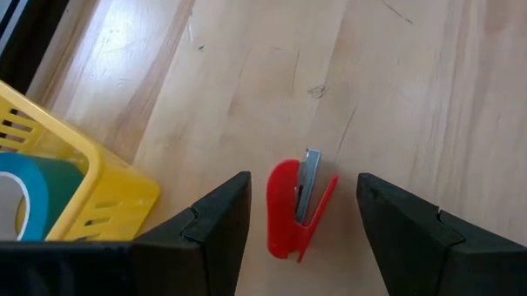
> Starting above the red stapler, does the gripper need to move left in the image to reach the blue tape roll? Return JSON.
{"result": "yes"}
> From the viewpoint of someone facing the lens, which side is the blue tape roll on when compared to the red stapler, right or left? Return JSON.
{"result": "right"}
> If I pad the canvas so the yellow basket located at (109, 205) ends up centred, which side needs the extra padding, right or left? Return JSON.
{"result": "left"}
